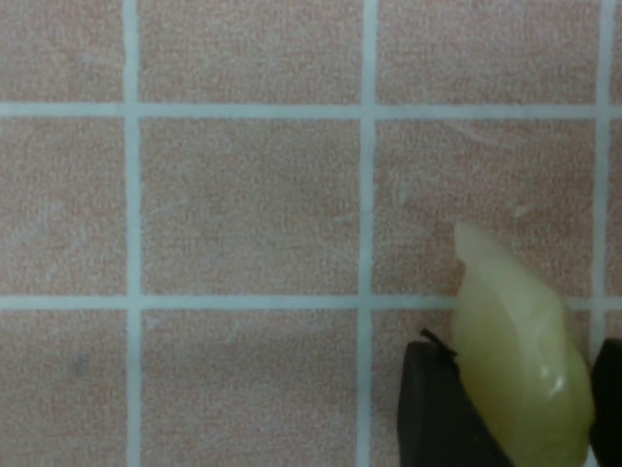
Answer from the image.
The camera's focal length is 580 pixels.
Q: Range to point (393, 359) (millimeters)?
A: 129
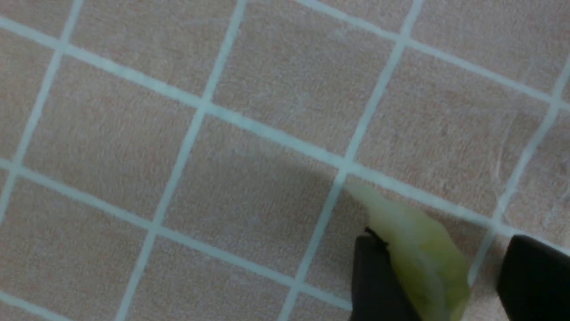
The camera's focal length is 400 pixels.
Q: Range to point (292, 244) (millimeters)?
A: 128
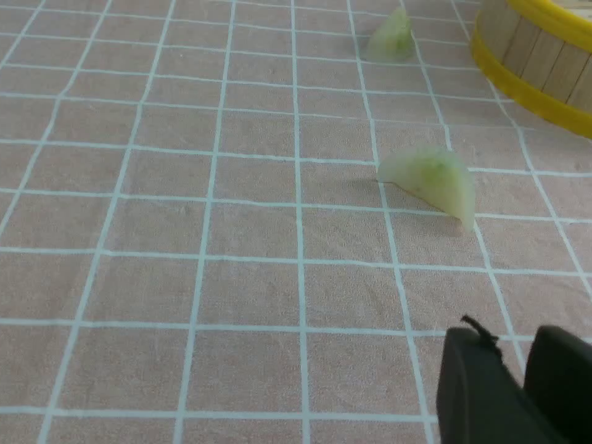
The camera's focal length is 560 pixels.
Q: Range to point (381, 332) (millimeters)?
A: 251
